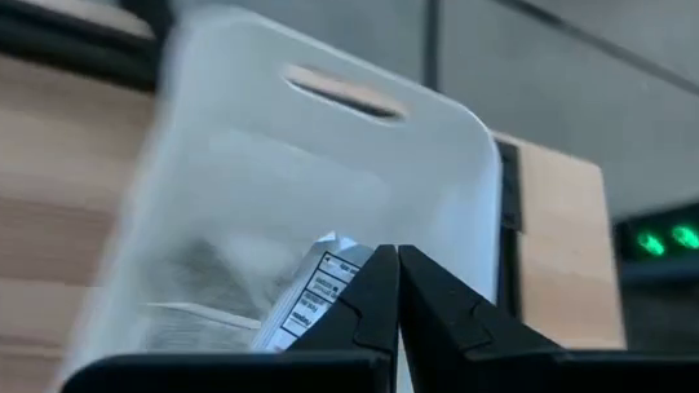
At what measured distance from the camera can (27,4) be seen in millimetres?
191

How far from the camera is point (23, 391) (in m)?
0.17

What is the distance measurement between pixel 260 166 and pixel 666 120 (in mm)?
2288

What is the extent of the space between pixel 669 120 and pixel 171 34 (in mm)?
2346

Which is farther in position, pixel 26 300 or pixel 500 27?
pixel 500 27

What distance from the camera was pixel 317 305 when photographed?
0.376 ft

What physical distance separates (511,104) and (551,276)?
1.33 metres

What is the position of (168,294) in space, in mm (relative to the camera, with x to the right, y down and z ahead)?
(-81, 44, 191)

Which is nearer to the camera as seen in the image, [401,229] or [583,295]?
[401,229]

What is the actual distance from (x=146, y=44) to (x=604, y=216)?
0.33 metres

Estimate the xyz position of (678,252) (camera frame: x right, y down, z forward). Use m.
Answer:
(1.022, 0.174, 1.257)

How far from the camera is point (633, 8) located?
2060 millimetres

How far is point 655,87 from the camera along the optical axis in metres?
1.94

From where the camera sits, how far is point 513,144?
0.989 ft

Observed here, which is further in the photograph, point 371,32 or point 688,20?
point 688,20

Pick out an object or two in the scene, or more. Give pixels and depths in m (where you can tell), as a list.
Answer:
- small white printed packet (317,288)
- white tray (327,150): 0.227 m

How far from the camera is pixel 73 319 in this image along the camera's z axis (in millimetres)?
180

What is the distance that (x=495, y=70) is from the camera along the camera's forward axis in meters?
1.50
